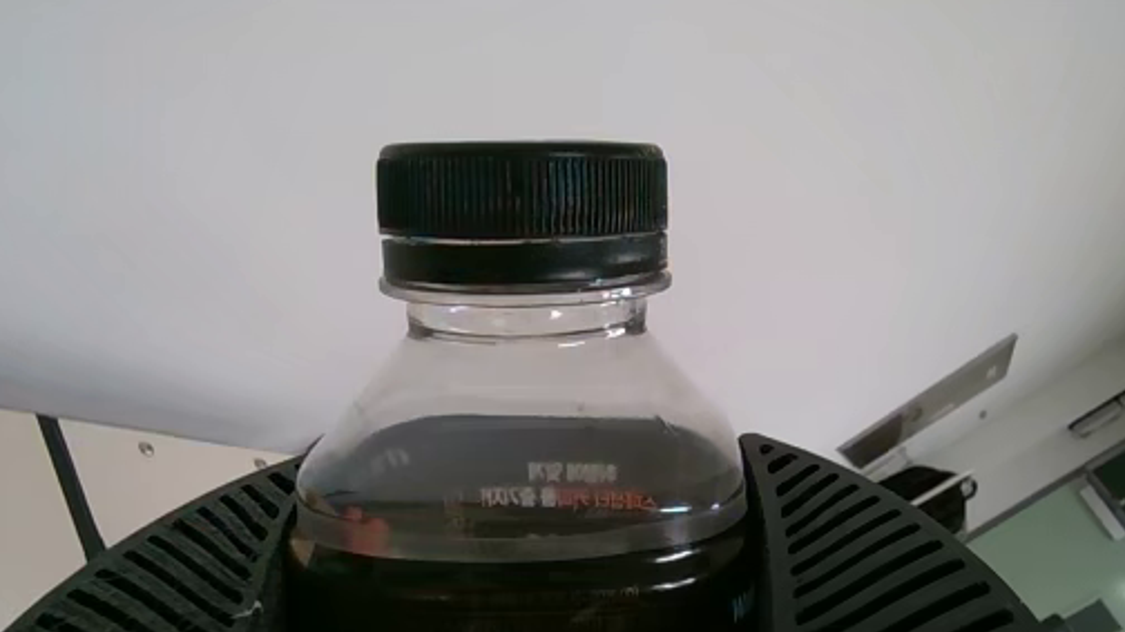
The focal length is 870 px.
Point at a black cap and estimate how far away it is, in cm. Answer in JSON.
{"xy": [476, 213], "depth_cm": 9.9}
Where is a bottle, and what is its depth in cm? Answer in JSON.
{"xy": [521, 579], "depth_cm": 9.3}
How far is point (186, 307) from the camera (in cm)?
66.4
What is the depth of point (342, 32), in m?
0.517
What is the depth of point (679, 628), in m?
0.098
